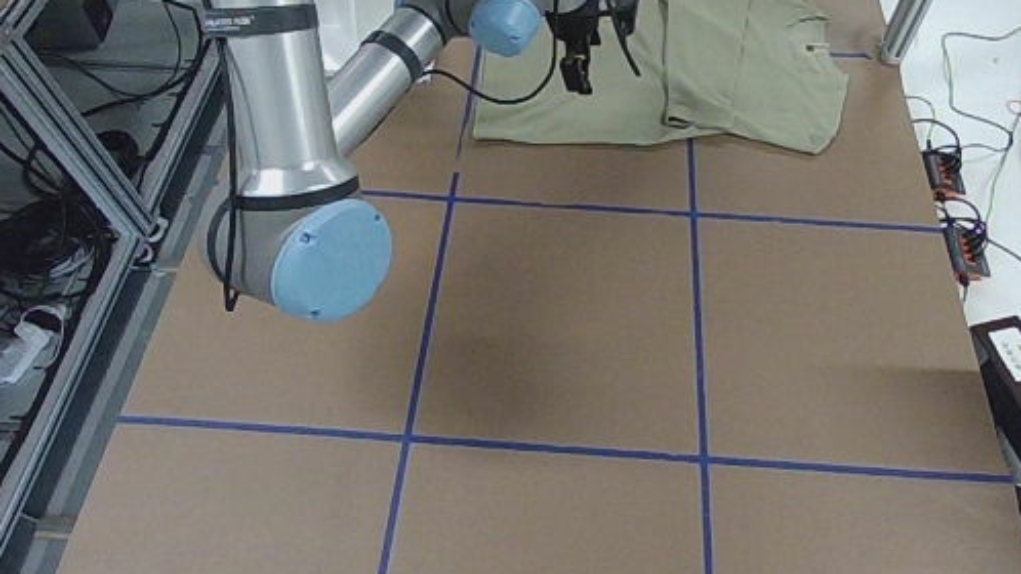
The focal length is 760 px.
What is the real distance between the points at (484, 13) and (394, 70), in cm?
12.8
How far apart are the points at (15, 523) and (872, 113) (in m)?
1.99
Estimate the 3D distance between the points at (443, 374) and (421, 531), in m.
0.21
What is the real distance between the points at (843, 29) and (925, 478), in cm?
88.1
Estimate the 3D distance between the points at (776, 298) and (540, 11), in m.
0.56
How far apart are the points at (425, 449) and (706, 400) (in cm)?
38.9
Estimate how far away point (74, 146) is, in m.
1.80
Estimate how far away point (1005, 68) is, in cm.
158.5
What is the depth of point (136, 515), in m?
0.96
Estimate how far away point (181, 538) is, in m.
0.95
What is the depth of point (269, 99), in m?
0.64
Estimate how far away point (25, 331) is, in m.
1.85
